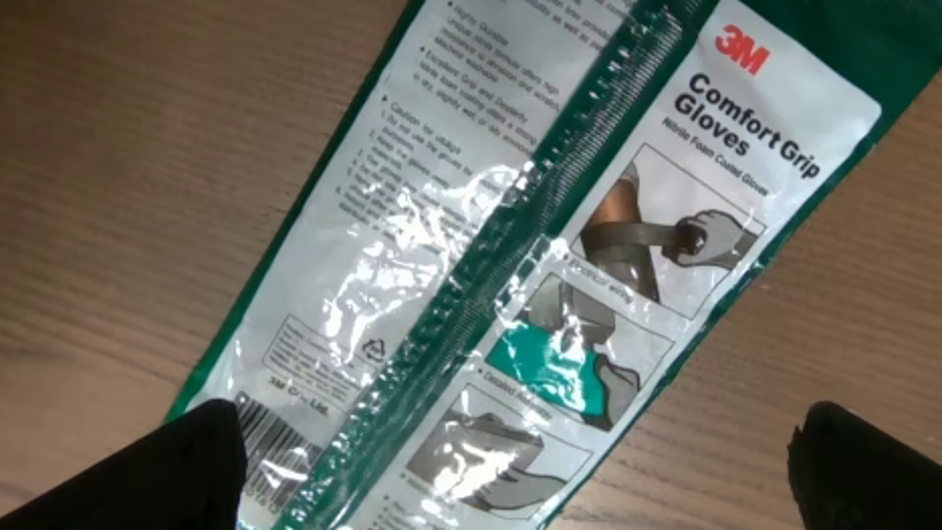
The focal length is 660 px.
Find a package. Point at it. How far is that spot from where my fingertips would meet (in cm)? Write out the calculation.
Where the fingertips would meet: at (507, 438), depth: about 9.5 cm
Package: at (694, 7), depth: about 17.9 cm
Forward = object depth - fingertip depth = 17.9 - 9.5 = 8.4 cm
Right of the fingertips: about 5.1 cm
Down from the fingertips: about -8.9 cm
Total distance = sqrt(forward^2 + right^2 + down^2) = sqrt(8.4^2 + 5.1^2 + (-8.9)^2) = 13.3 cm
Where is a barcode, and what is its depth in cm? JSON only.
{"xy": [281, 454], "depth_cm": 22.4}
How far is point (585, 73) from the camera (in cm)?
18.4
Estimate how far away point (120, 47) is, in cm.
20.2
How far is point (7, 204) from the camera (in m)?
0.22
